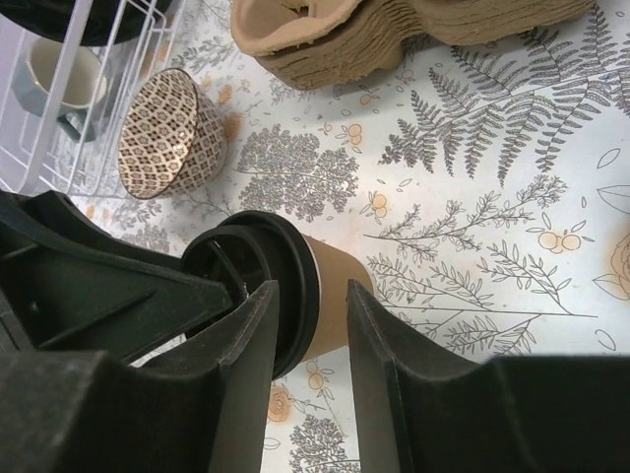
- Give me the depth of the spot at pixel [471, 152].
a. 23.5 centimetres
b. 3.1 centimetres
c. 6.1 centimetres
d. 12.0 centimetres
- a
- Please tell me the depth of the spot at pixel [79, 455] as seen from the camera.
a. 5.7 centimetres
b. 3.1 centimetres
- b
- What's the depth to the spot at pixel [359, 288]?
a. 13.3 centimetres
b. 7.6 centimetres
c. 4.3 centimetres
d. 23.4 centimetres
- a
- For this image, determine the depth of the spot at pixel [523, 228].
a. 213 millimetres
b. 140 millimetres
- a
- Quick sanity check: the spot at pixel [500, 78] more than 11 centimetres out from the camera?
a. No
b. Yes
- b
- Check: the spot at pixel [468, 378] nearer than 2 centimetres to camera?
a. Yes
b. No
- b
